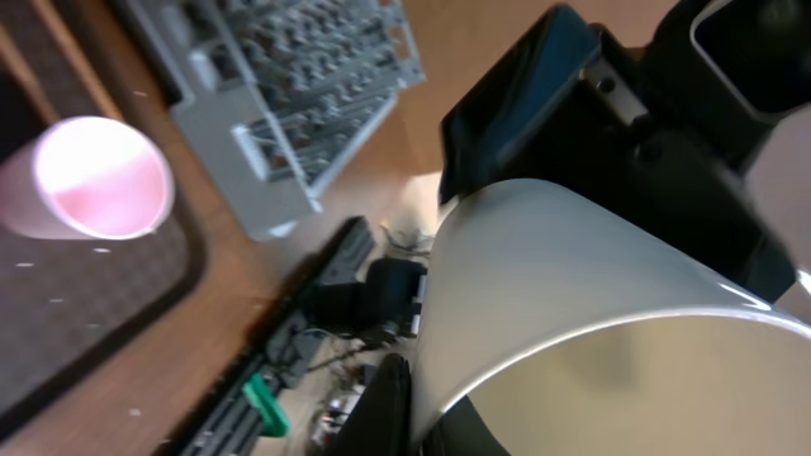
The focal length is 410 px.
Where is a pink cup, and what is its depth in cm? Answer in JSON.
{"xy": [94, 177], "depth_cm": 28.4}
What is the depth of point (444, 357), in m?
0.064
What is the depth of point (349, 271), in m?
0.607
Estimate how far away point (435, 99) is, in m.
0.899
